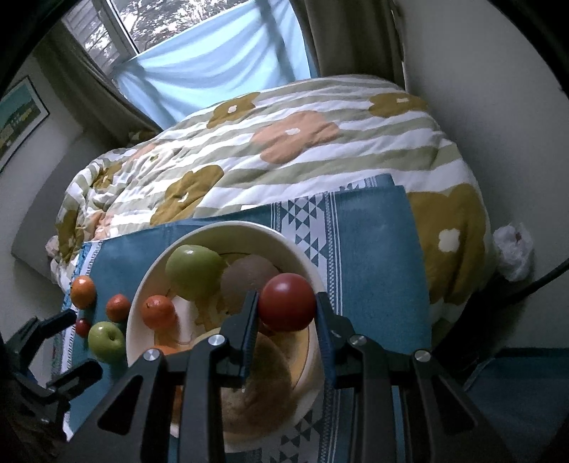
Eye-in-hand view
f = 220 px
If the robot picked up the green apple @ column 194, row 269, which horizontal direction would it need to carry it to reach the small red tomato @ column 287, row 299?
right
If the bowl @ column 235, row 238 had to go to where the green apple @ column 194, row 269 is, what would the move be in the camera's left/right, up/down and forward/back directions? (Unit: m) Use signs: + is right and up and forward.
-0.027, -0.025, -0.035
Is the small red tomato @ column 287, row 299 under 0.06 meters across? Reply YES or NO.
YES
Relative to the green apple @ column 194, row 269, is the small red tomato @ column 287, row 299 farther from or closer to the camera?
closer
